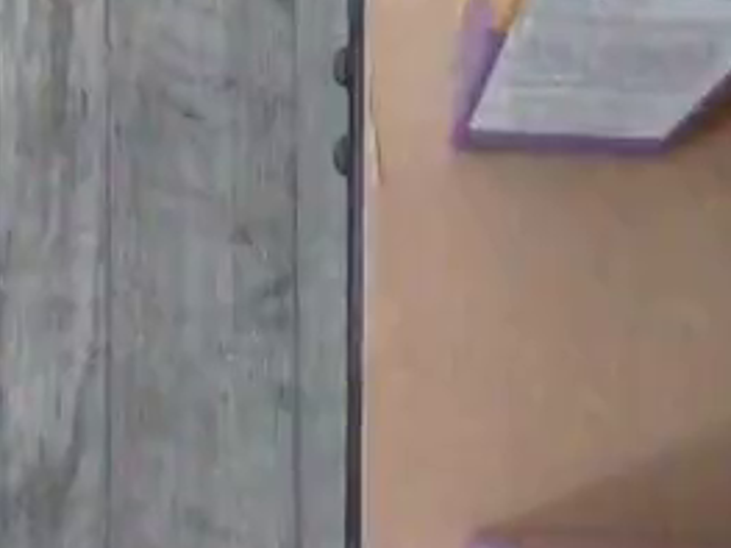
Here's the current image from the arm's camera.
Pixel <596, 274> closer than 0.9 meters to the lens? Yes
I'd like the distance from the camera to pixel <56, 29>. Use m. I'd say 0.44 meters.
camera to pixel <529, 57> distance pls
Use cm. That's 29 centimeters.
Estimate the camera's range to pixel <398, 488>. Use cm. Depth: 36 centimeters.
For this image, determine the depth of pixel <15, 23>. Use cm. Depth: 44 centimeters.
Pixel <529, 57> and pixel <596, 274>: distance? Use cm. Around 9 centimeters.
